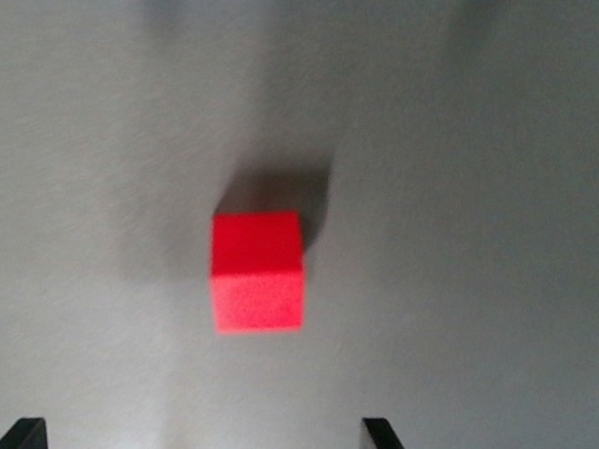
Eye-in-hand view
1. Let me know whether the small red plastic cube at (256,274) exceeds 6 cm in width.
No.
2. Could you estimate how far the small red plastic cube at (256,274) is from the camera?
19.5 cm.
